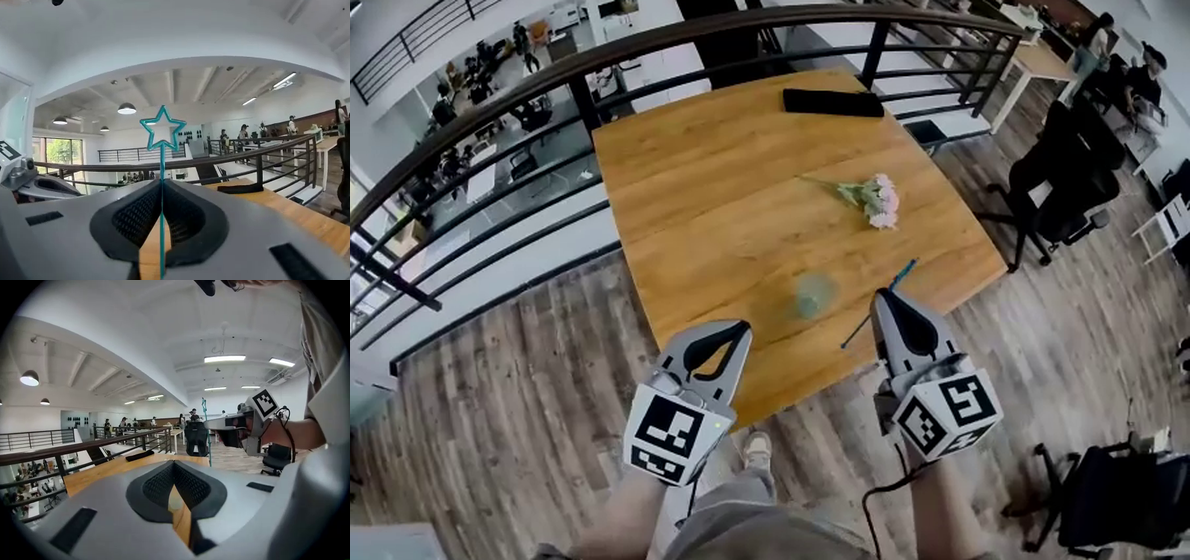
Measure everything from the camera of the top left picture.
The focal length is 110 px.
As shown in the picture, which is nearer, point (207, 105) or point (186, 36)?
point (186, 36)

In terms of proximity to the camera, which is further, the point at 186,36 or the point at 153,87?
the point at 153,87

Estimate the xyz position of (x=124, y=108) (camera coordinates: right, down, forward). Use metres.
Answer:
(-1.294, -0.800, 2.665)

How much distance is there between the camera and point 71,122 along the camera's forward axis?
385.6 centimetres

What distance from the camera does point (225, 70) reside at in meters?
3.65

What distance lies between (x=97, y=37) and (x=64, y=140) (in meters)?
6.46

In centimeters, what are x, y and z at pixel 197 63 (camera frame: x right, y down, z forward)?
(30.9, -97.3, 125.8)

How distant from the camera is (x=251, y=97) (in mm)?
5830

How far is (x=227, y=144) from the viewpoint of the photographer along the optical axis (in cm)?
487.0

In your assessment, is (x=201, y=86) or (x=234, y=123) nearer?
(x=201, y=86)

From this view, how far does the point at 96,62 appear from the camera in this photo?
3.711ft

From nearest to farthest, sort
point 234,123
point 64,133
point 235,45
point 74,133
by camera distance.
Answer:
point 235,45, point 64,133, point 74,133, point 234,123

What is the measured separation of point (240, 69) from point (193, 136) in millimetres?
4460

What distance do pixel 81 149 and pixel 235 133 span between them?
31.857ft

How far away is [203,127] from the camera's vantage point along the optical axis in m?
7.00

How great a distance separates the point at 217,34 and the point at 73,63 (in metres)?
2.27

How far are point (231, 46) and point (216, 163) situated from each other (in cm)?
149.8

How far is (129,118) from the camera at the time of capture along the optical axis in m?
6.54

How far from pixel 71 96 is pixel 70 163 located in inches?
156.56

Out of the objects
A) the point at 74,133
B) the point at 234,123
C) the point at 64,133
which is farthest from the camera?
the point at 234,123

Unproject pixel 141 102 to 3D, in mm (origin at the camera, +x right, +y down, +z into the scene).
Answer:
(-1763, -2004, 5678)

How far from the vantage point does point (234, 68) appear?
3.51 metres

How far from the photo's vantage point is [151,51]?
3.695 feet
